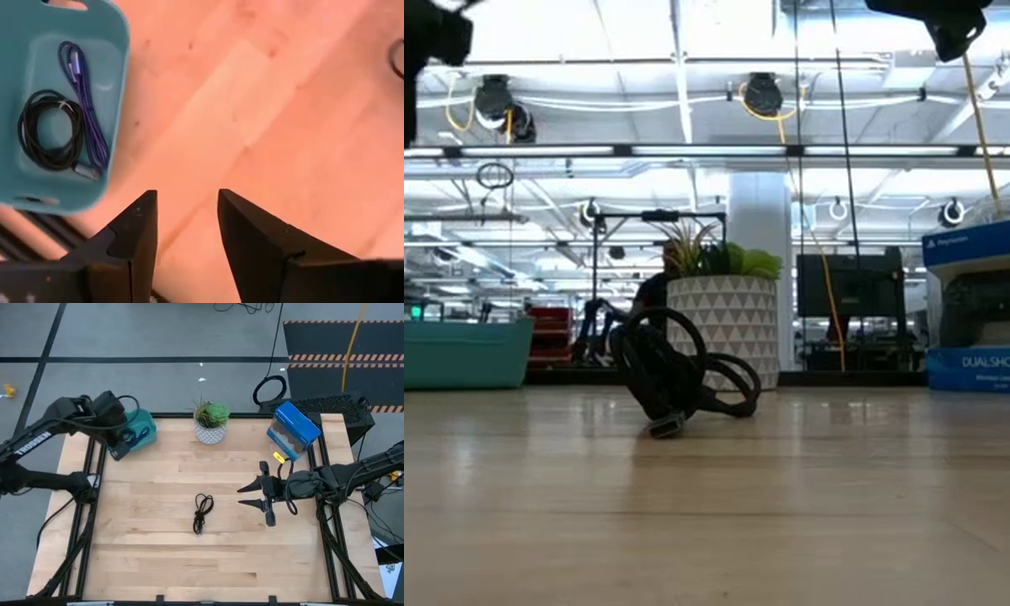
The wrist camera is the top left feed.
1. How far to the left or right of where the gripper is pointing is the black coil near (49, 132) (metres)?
Something like 0.153 m left.
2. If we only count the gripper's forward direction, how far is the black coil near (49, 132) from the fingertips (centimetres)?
Still 23.0 cm.
